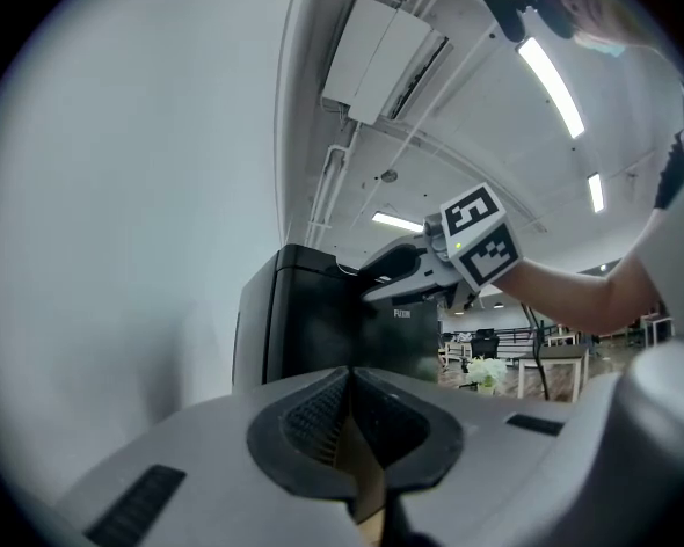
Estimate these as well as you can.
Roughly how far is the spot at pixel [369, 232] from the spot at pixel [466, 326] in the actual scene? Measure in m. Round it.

4.4 meters

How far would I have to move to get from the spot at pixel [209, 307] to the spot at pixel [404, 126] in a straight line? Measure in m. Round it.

2.5 meters

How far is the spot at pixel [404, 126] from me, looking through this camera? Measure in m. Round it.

1.7 meters

